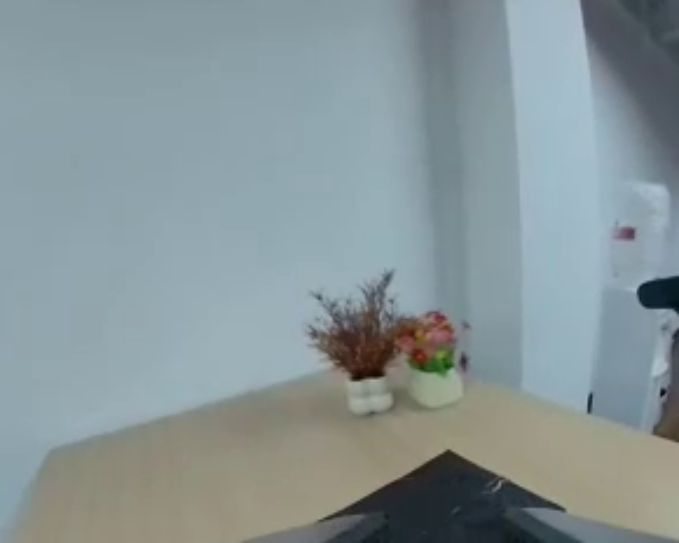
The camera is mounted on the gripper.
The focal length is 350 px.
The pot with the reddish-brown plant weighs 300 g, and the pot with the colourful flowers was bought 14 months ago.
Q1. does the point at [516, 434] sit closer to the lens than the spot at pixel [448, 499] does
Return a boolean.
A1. false

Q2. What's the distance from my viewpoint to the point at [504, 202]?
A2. 106.6 centimetres

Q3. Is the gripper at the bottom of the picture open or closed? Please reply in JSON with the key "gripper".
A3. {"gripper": "open"}

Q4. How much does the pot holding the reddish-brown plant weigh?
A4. 300 g

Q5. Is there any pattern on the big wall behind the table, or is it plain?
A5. The wall looks plain, with no pattern on it.

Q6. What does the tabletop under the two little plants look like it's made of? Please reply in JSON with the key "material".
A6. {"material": "wood or wood laminate"}

